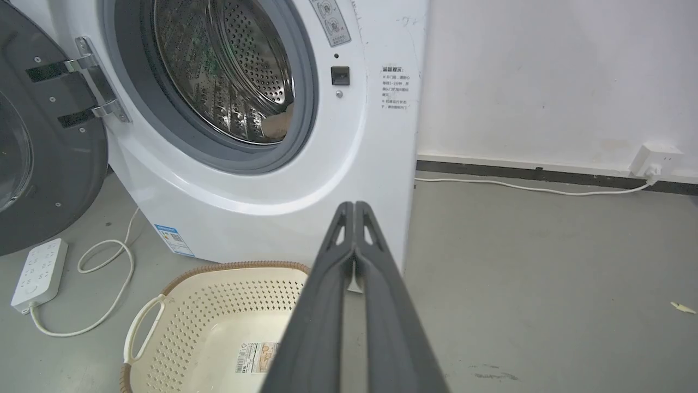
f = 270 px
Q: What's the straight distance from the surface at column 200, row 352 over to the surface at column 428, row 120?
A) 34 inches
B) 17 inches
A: A)
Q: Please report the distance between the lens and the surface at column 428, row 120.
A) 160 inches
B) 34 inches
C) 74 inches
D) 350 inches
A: B)
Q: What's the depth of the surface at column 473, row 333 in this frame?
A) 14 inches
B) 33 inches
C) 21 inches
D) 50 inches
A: C)
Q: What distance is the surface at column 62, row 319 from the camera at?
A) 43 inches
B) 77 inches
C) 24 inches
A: C)
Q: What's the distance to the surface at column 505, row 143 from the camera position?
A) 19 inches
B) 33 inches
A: B)
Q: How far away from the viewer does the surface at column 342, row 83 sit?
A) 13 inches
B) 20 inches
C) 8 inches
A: A)
